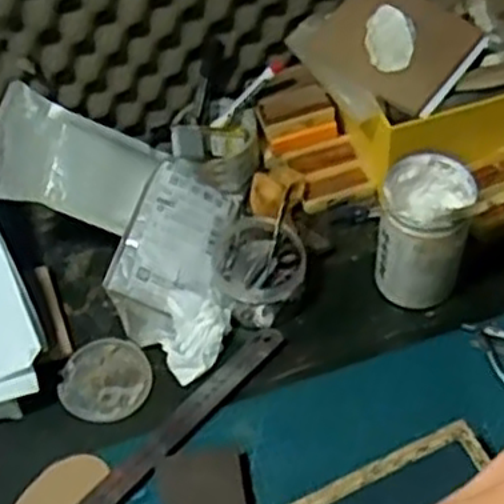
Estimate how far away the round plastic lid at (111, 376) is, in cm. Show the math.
Edge pixels: (58, 383), (153, 383)
Real span ≈ 8.3 cm
Span in the image = 153 − 58 = 95 px
Focal length ≈ 860 px
Depth = focal length × real span / span in the image = 860 × 8.3 / 95 = 75.1 cm
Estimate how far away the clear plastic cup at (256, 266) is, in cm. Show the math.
Edge pixels: (257, 216), (257, 329)
Real span ≈ 10.2 cm
Span in the image = 329 − 216 = 113 px
Depth = focal length × real span / span in the image = 860 × 10.2 / 113 = 77.6 cm
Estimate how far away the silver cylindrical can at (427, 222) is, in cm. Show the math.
Edge pixels: (440, 154), (400, 308)
Real span ≈ 13.7 cm
Span in the image = √((440 − 400)² + (308 − 154)²) = 159 px
Depth = focal length × real span / span in the image = 860 × 13.7 / 159 = 74.1 cm
